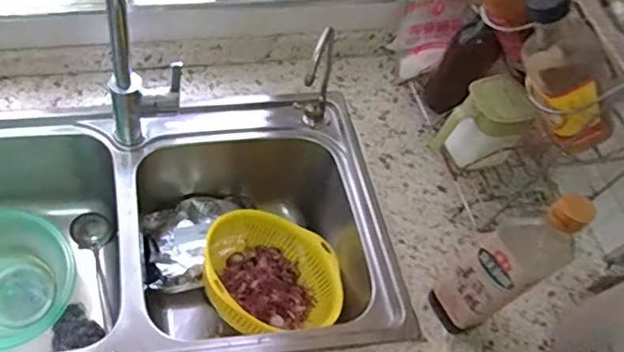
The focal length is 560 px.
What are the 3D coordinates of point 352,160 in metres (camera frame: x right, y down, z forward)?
(0.052, -0.020, 0.835)

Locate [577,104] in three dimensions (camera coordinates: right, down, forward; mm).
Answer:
(252, -67, 622)

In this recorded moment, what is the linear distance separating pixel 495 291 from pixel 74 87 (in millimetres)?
638

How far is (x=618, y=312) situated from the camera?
656mm

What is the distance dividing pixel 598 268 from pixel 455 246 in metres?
0.169

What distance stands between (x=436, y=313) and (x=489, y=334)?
0.067 meters

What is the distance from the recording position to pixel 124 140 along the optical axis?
2.570 feet

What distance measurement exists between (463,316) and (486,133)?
0.768ft

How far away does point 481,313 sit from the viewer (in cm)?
66.0

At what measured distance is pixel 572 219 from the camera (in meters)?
0.554

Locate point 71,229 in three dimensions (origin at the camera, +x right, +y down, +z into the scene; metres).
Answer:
(-0.391, 0.085, 0.855)

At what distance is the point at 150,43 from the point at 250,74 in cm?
16.5

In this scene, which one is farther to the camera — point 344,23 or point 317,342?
point 344,23

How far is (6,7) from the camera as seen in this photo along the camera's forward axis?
30.03 inches

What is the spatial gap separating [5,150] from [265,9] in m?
0.452

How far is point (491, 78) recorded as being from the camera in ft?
2.520

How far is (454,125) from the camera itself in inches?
30.41

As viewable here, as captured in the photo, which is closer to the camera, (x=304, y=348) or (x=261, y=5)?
(x=304, y=348)

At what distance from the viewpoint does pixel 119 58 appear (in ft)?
2.231

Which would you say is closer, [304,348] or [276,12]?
[304,348]

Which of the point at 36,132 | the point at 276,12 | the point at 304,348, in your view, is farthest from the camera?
the point at 276,12

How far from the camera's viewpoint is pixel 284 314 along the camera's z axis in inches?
31.80

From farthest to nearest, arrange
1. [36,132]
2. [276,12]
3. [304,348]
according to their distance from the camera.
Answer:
[276,12], [36,132], [304,348]
